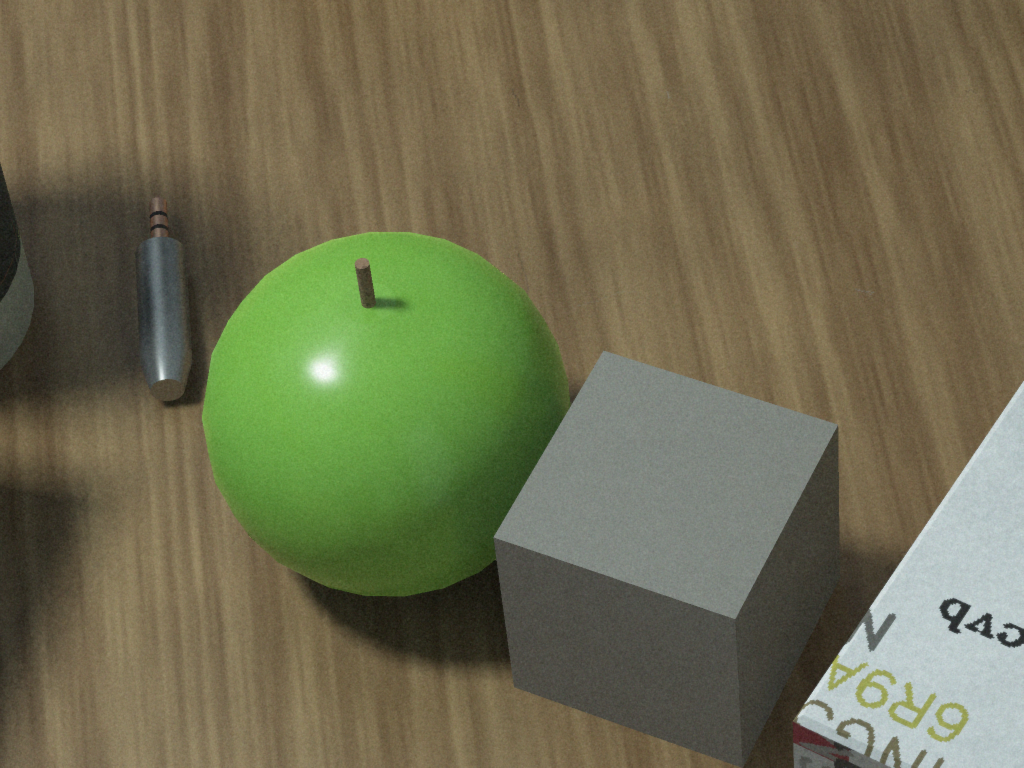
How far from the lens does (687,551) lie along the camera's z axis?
1.904ft

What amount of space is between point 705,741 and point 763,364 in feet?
0.289

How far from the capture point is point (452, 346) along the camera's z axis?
0.596 m

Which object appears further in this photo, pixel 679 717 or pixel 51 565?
pixel 51 565

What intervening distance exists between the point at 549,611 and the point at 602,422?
1.32 inches

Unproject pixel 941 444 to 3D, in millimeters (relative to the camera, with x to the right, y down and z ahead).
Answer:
(79, 11, 646)

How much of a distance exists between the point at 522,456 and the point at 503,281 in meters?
0.033

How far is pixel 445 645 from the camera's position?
62.6cm

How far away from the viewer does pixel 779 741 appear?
0.607 metres

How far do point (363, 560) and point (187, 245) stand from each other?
113 mm

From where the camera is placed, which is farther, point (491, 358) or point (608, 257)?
point (608, 257)

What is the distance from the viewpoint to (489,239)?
687 mm

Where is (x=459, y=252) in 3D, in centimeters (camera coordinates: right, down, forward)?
(-0.9, -2.3, 61.4)

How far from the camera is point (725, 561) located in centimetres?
57.8

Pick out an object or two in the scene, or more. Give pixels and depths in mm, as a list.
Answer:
- plug (163,308): 669 mm

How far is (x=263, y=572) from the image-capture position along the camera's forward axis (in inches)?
25.17

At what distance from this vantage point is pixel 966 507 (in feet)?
1.259

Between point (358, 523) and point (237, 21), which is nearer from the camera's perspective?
point (358, 523)
